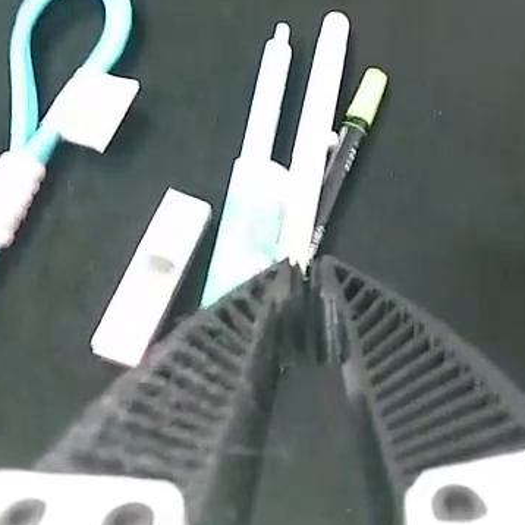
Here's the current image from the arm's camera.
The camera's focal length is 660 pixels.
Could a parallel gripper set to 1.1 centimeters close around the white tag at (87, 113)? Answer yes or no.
no

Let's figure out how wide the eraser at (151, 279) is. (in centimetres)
1.8 centimeters

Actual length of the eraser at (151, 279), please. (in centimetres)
6.0 centimeters

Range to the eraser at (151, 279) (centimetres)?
22.7 centimeters

